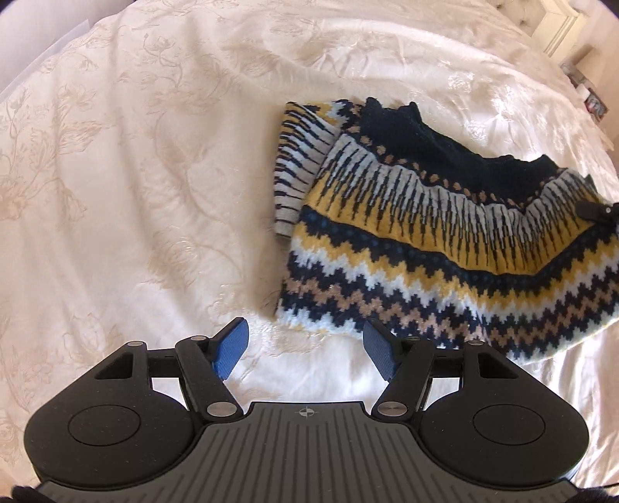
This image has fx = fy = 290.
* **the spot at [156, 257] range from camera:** 18.4 centimetres
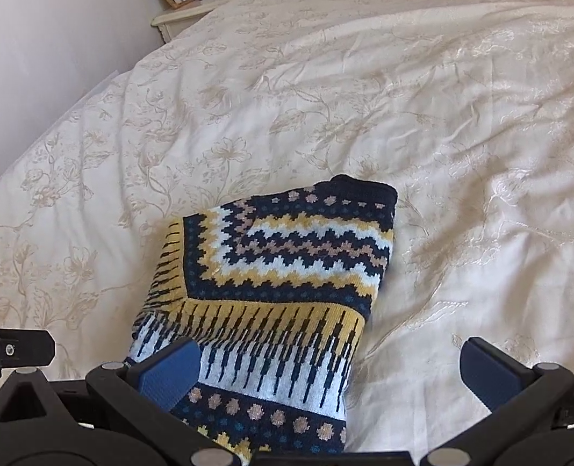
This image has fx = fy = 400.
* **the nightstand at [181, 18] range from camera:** 148.3 centimetres
